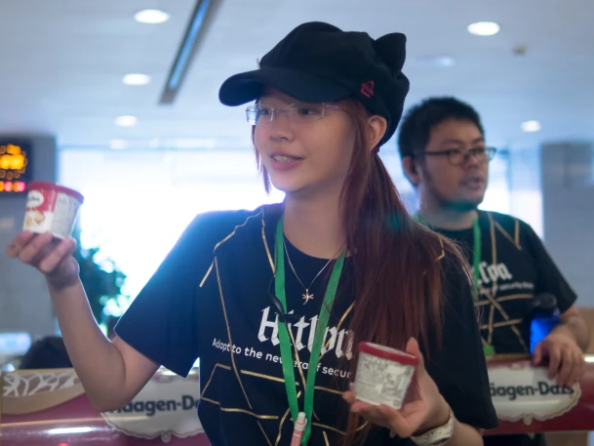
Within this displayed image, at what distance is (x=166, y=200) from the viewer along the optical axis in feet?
36.9

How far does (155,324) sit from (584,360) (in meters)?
1.11

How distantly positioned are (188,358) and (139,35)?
4.88m

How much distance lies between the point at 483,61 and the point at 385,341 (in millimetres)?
5857

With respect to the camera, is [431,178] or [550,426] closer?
[550,426]

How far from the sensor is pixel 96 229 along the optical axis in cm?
1097

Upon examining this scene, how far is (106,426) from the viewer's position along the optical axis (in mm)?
1786

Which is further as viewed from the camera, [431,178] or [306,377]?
[431,178]

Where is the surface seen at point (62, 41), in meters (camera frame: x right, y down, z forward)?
(-1.70, -1.32, 6.12)

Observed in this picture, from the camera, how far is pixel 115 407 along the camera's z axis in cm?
144

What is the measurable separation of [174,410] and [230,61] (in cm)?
525

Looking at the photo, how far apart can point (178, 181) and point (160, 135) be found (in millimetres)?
1130

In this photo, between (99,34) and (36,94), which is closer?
(99,34)

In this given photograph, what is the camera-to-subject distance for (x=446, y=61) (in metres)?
6.81

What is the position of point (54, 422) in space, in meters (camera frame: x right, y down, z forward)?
(-0.50, 0.41, 1.74)

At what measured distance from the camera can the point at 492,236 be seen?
7.65 feet

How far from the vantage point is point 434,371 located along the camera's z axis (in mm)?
1384

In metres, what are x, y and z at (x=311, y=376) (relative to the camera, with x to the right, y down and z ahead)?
(0.02, 0.24, 1.33)

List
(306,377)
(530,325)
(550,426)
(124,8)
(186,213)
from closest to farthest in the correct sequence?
(306,377) < (550,426) < (530,325) < (124,8) < (186,213)

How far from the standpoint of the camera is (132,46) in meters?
6.28

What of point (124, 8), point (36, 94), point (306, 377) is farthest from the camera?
point (36, 94)

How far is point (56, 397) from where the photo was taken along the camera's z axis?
1764mm

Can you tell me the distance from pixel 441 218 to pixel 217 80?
525cm
